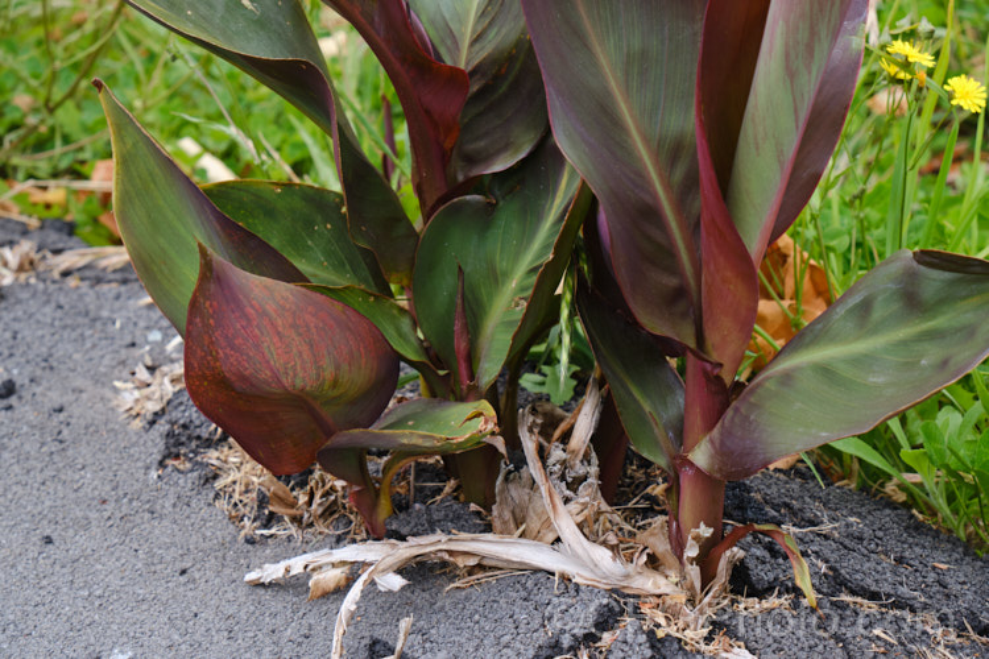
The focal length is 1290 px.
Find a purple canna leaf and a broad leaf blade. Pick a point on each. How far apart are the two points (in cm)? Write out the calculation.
Purple canna leaf: at (281, 365), depth ≈ 64.8 cm
Broad leaf blade: at (173, 219), depth ≈ 69.5 cm
Offset across the image ≈ 10.2 cm
Depth offset = 69.5 − 64.8 = 4.7 cm
Straight-line distance = √(offset across the image² + depth offset²) = √(10.2² + 4.7²) = 11.2 cm
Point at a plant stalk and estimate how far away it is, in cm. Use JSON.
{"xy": [689, 475], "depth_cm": 69.2}
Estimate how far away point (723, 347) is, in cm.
67.0
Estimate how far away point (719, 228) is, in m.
0.619
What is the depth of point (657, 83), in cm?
64.8
